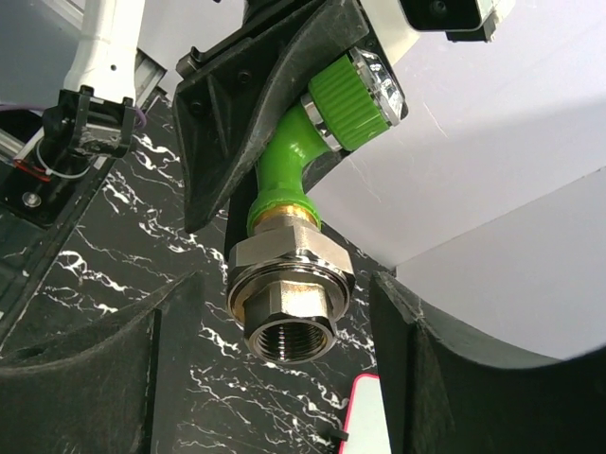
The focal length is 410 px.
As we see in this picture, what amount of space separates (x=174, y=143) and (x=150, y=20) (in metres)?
0.219

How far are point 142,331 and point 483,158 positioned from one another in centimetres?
86.6

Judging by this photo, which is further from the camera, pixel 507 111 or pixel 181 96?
pixel 507 111

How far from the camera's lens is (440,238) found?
1023mm

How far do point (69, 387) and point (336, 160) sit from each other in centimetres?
16.8

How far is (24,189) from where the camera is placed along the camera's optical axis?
1.629 feet

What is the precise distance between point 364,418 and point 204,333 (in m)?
0.318

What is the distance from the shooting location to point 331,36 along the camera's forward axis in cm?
17.8

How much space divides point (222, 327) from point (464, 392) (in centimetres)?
59.0

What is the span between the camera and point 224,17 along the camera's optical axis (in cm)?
69.9

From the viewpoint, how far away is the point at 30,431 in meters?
0.058

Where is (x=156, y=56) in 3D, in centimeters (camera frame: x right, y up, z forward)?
(-27.2, 31.7, 76.2)

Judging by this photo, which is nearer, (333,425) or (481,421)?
(481,421)

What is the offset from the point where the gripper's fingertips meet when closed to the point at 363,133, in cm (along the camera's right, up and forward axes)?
(3.3, 5.9, 2.7)

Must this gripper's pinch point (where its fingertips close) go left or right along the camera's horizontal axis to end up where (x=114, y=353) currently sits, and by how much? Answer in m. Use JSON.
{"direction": "left", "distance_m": 0.030}

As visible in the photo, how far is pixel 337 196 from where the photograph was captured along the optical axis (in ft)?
3.141

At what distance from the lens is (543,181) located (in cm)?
86.5

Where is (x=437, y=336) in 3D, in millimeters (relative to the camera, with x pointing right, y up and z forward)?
(28, -22, 84)

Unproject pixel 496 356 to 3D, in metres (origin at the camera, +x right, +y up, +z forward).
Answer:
(0.032, -0.022, 0.068)

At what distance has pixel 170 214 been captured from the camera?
64.5 cm

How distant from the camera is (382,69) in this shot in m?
0.175

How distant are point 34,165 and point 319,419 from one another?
1.846ft

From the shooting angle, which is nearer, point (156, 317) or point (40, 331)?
point (156, 317)

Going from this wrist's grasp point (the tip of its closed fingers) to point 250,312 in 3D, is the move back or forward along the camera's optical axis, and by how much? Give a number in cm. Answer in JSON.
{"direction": "back", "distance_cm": 3.0}

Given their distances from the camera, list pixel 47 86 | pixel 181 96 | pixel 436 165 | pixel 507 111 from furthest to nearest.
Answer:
pixel 436 165 → pixel 507 111 → pixel 47 86 → pixel 181 96

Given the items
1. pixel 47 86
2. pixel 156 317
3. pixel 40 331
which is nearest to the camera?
pixel 156 317

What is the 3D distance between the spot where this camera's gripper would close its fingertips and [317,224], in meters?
0.024
